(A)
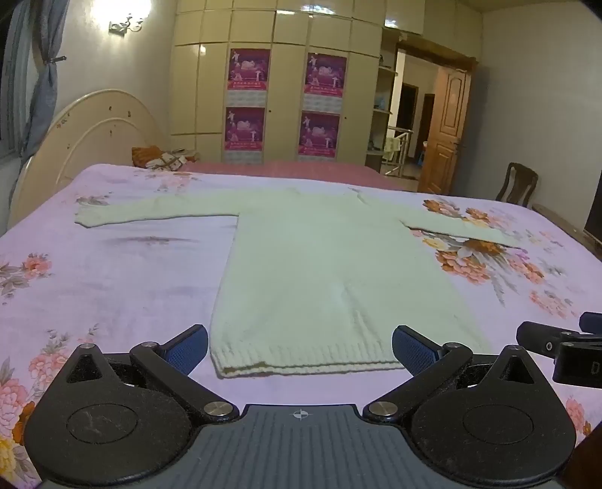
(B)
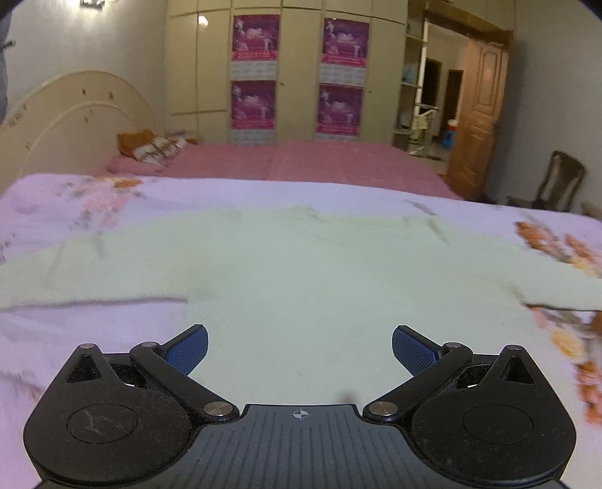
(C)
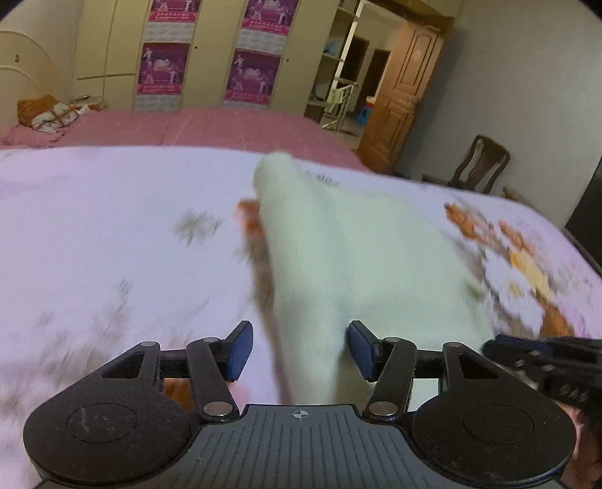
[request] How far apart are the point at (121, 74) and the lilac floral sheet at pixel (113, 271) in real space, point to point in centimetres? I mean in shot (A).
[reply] ~187 centimetres.
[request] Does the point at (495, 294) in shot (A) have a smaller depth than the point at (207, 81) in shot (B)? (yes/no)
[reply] Yes.
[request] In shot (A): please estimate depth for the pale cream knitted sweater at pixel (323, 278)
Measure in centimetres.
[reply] ~41 centimetres.
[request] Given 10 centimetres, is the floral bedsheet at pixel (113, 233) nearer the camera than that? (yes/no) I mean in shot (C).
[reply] No.
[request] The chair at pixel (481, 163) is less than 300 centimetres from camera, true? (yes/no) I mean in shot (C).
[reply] Yes.
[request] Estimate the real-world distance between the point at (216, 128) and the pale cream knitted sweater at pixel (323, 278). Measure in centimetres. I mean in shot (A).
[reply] ~271 centimetres.
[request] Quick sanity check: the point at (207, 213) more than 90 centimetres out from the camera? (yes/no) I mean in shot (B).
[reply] No.
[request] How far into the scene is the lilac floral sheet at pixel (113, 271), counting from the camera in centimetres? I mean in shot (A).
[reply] ~37 centimetres.
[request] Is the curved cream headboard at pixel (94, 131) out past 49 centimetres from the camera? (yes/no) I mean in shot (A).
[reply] Yes.
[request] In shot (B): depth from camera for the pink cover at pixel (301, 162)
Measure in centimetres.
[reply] ~144 centimetres.
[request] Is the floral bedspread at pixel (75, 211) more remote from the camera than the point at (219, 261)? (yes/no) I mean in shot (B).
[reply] Yes.
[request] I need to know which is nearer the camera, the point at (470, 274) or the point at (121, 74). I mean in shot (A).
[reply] The point at (470, 274).
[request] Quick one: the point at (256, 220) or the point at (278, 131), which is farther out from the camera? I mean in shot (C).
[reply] The point at (278, 131).
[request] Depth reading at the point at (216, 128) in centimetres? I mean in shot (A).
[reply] ~256 centimetres.
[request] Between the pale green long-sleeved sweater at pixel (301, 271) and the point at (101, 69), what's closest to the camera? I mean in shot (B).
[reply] The pale green long-sleeved sweater at pixel (301, 271).
